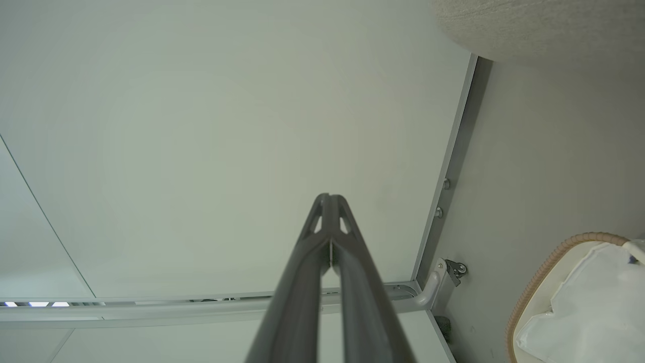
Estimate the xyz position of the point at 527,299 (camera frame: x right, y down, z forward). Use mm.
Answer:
(329, 189, 379)

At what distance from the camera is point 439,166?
0.736 meters

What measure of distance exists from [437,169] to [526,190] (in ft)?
0.773

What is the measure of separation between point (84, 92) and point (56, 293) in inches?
29.33

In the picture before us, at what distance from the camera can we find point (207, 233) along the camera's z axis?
756mm

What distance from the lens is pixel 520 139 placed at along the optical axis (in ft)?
1.818

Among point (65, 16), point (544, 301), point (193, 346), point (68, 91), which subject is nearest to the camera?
point (544, 301)

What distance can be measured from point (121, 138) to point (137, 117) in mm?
73

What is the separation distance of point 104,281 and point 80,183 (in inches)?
14.90

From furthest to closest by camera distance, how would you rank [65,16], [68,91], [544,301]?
[68,91] → [65,16] → [544,301]

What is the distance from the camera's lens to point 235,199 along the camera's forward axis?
716 mm

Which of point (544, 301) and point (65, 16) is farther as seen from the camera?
point (65, 16)

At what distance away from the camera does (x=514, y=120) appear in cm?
57.0

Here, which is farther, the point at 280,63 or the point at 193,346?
the point at 193,346

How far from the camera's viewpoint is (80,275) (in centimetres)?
77.6

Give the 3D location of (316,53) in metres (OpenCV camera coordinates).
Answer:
(-0.012, -0.296, 0.571)

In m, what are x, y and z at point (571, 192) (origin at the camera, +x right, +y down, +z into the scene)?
(0.468, 0.022, 0.442)

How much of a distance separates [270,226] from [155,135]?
0.396m

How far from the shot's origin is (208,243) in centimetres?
77.7

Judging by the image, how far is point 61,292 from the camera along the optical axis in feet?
2.624

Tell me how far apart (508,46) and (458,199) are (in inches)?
24.90

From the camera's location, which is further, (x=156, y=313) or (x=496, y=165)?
(x=156, y=313)

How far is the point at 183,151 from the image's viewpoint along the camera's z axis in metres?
0.634
